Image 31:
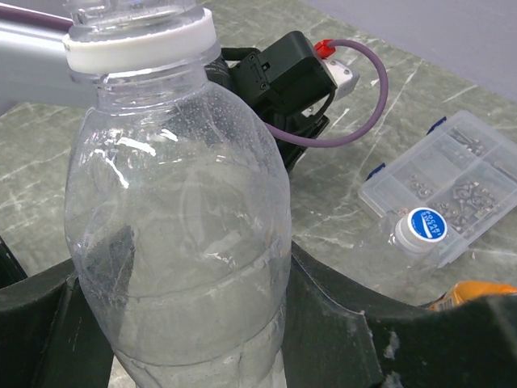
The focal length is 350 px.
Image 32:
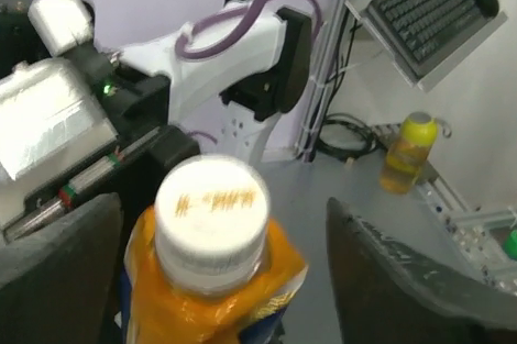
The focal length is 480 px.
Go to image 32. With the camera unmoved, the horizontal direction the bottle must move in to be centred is left.
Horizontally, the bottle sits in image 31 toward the left.
